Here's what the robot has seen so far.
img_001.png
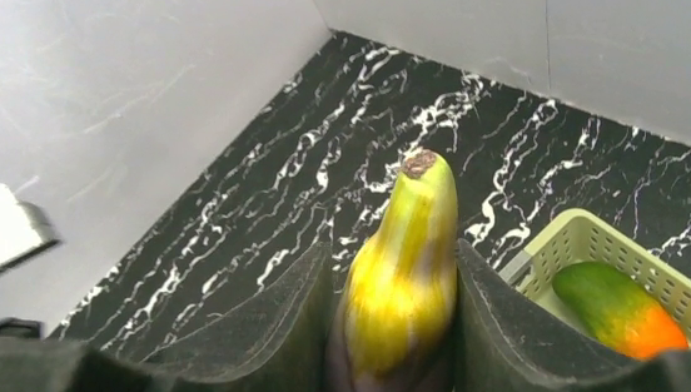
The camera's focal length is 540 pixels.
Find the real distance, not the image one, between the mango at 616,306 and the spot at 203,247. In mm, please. 490
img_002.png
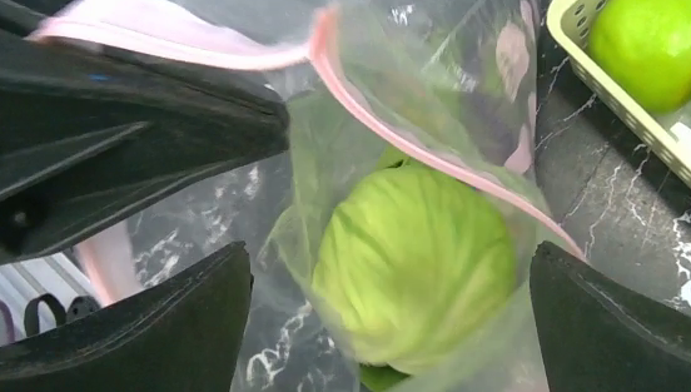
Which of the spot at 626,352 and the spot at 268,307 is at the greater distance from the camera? spot at 268,307
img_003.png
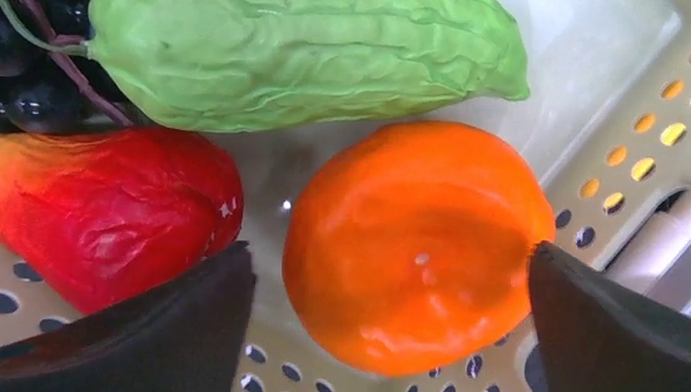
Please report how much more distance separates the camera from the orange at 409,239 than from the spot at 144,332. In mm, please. 47
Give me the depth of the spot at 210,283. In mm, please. 119
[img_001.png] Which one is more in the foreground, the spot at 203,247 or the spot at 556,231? spot at 556,231
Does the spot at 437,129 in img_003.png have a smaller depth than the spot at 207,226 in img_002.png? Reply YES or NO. YES.
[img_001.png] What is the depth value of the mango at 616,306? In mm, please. 434
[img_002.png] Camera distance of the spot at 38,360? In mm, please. 74
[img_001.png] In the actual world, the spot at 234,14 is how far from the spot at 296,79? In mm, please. 128
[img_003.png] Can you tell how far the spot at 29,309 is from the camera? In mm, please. 152
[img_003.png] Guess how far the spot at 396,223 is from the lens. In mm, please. 137
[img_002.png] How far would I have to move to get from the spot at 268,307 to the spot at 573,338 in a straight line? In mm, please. 361
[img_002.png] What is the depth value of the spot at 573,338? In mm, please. 108
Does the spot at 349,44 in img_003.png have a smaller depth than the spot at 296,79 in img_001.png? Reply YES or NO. YES.
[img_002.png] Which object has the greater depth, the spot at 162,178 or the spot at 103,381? spot at 162,178
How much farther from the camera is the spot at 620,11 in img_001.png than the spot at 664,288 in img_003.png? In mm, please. 334
